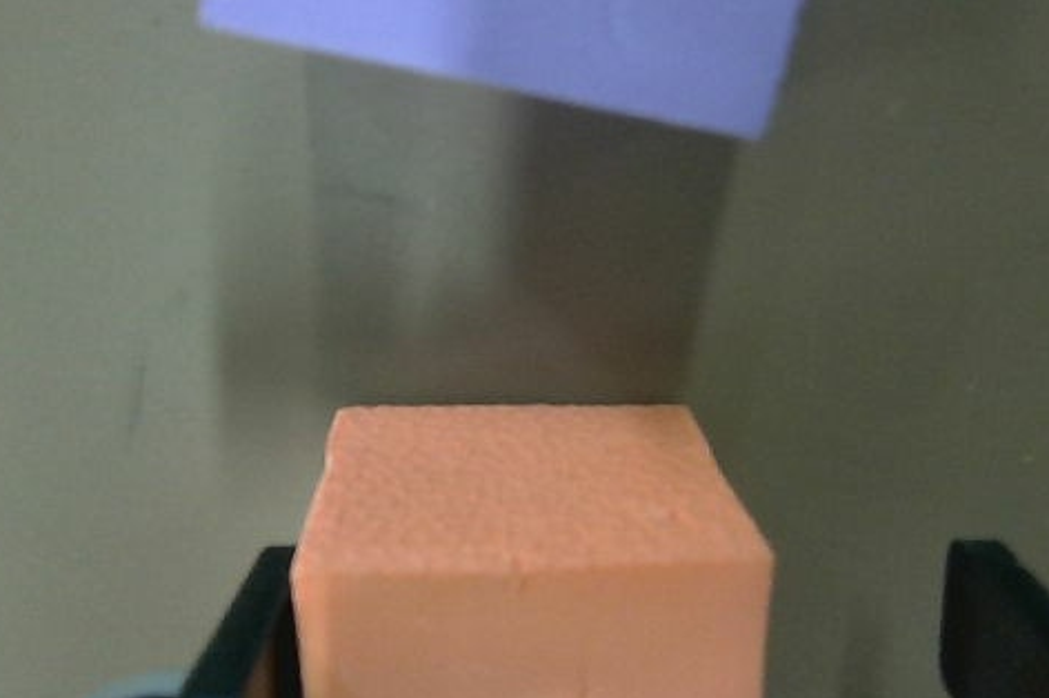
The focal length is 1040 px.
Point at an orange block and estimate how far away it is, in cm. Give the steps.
Pixel: (530, 585)
Edges: (301, 629), (765, 629)
Apparent size = 765 - 301 = 464 px
True size: about 5.4 cm
Distance from the camera = focal length * true size / apparent size = 1040 * 5.4 / 464 = 12.1 cm
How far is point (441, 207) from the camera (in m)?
0.168
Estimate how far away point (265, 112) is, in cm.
16.3
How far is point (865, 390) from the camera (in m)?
0.178
